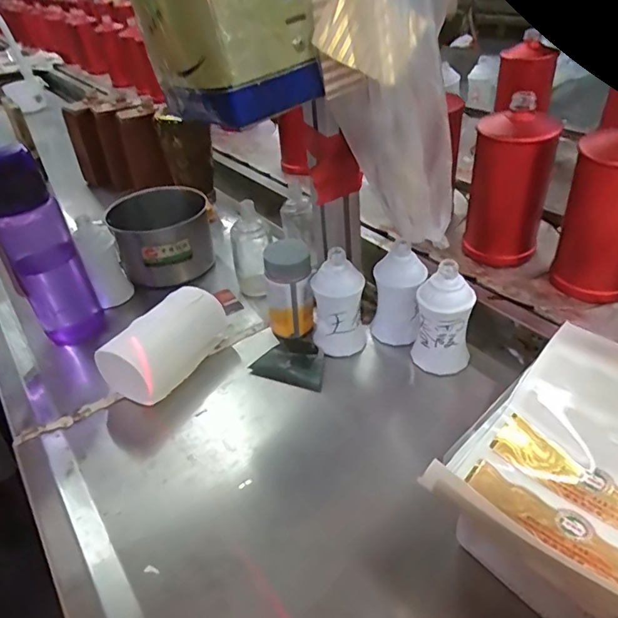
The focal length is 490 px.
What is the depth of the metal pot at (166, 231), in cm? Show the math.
Edges: (106, 223), (209, 223)
True size: about 14.7 cm
Size in pixels = 209 - 106 = 103 px
Distance from the camera = focal length * true size / size in pixels = 490 * 14.7 / 103 = 69.9 cm
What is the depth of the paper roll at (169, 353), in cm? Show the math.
Edges: (110, 389), (219, 302)
True size: about 15.5 cm
Size in pixels = sqrt((219 - 110)^2 + (389 - 302)^2) = 139 px
Distance from the camera = focal length * true size / size in pixels = 490 * 15.5 / 139 = 54.6 cm
